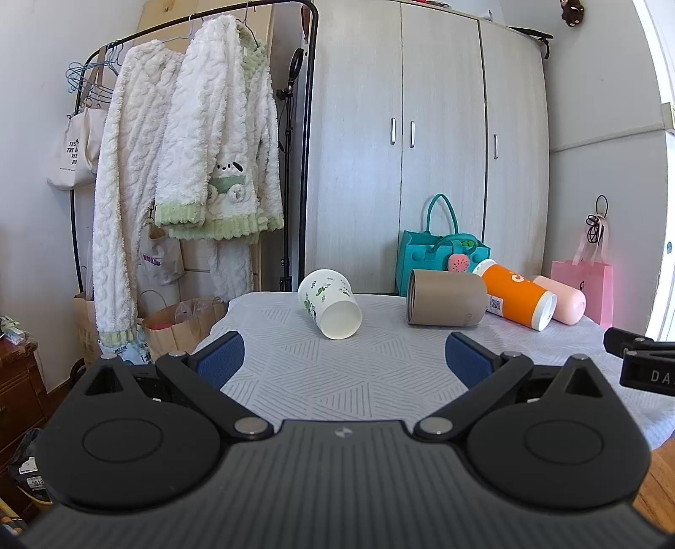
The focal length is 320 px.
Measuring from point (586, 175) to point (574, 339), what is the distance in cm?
92.2

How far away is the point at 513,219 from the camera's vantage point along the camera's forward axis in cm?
113.4

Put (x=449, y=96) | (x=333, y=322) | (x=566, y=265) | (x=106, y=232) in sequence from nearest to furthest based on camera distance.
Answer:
(x=333, y=322) < (x=106, y=232) < (x=566, y=265) < (x=449, y=96)

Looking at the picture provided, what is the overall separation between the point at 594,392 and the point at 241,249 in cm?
108.1

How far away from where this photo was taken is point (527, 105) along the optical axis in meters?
1.04

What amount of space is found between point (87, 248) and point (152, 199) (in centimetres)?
56.8

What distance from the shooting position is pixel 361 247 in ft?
3.63

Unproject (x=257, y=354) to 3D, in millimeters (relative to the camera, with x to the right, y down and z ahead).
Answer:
(-86, 99, 309)

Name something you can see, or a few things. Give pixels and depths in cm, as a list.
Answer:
- tabletop (337,380): 27.5 cm
- white cup (330,303): 34.8 cm

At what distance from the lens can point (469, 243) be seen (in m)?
0.94

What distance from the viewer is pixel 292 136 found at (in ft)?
4.07

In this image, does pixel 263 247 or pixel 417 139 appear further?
pixel 263 247

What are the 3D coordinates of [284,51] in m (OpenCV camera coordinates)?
(-0.260, -0.974, 1.218)

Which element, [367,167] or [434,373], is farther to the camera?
[367,167]

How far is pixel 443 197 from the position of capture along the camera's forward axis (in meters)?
1.05

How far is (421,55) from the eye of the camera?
979 mm

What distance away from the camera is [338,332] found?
0.36 metres

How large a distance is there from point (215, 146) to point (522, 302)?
2.256ft
